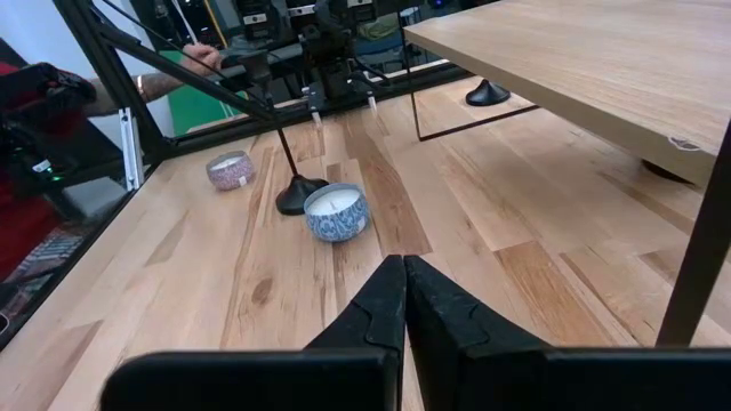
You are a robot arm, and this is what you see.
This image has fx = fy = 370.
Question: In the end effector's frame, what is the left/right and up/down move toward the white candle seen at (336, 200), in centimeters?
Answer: It's 4.7 cm left and 6.9 cm down.

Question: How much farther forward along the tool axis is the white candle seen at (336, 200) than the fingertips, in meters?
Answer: About 0.251 m along the axis.

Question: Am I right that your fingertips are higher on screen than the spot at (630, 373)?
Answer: Yes.

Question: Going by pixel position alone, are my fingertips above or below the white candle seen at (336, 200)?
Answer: In the picture, the fingertips are below the white candle seen at (336, 200).

